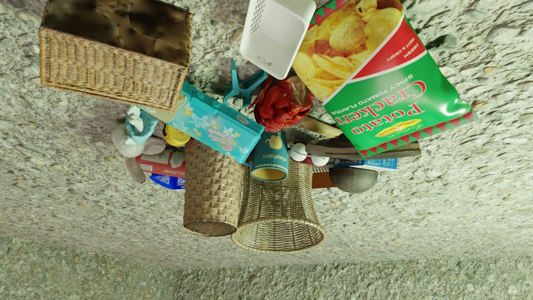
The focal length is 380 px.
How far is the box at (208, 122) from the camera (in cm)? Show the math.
Edges: (140, 107), (242, 163)
Actual size: about 22.2 cm
Size in pixels = sqrt((242 - 140)^2 + (163 - 107)^2) = 116 px
Distance = focal length * actual size / size in pixels = 380 * 22.2 / 116 = 72.7 cm
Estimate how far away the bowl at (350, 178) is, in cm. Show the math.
Edges: (329, 173), (376, 180)
Actual size: about 12.0 cm
Size in pixels = sqrt((376 - 329)^2 + (180 - 173)^2) = 48 px
Distance = focal length * actual size / size in pixels = 380 * 12.0 / 48 = 95.0 cm
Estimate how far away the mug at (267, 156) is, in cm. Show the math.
Edges: (268, 132), (268, 181)
Actual size: about 11.1 cm
Size in pixels = 181 - 132 = 49 px
Distance = focal length * actual size / size in pixels = 380 * 11.1 / 49 = 86.1 cm
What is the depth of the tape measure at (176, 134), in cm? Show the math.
Edges: (162, 123), (190, 138)
Actual size: about 6.8 cm
Size in pixels = sqrt((190 - 162)^2 + (138 - 123)^2) = 32 px
Distance = focal length * actual size / size in pixels = 380 * 6.8 / 32 = 80.8 cm
